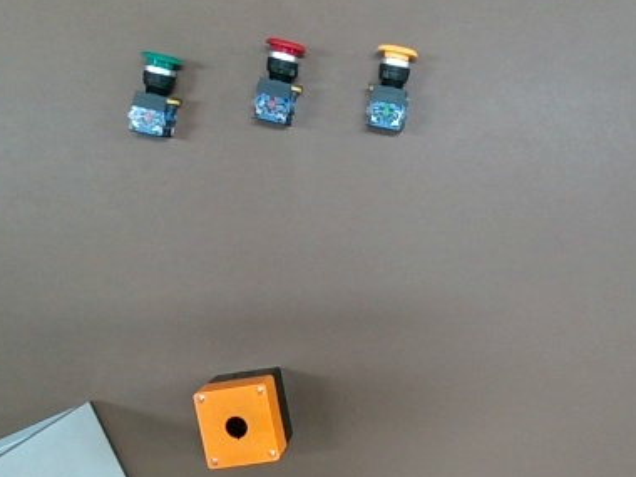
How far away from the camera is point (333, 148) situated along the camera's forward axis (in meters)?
0.654

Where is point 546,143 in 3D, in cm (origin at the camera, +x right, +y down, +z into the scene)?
(22.4, -9.4, 61.6)

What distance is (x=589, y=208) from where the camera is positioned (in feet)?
2.009

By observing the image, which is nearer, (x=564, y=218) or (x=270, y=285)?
(x=564, y=218)

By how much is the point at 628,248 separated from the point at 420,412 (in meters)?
0.269

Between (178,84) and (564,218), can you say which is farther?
(178,84)

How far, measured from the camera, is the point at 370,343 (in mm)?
662

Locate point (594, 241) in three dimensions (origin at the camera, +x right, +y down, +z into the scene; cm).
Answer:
(27.5, 0.3, 61.3)

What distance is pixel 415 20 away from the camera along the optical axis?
631 millimetres

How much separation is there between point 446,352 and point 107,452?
0.372 metres

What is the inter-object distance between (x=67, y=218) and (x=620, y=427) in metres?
0.610

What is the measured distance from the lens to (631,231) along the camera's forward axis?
606 millimetres

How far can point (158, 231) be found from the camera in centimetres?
69.3

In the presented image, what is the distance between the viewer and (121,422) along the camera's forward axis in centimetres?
71.5

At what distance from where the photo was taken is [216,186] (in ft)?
2.227

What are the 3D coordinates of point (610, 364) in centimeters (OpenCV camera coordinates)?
(29.6, 12.7, 61.8)

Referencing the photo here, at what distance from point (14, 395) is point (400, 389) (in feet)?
1.364

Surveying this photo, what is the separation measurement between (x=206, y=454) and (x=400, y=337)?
22.1 centimetres

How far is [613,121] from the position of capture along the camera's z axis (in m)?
0.603

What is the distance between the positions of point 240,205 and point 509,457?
38.1cm

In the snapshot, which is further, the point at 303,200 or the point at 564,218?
the point at 303,200
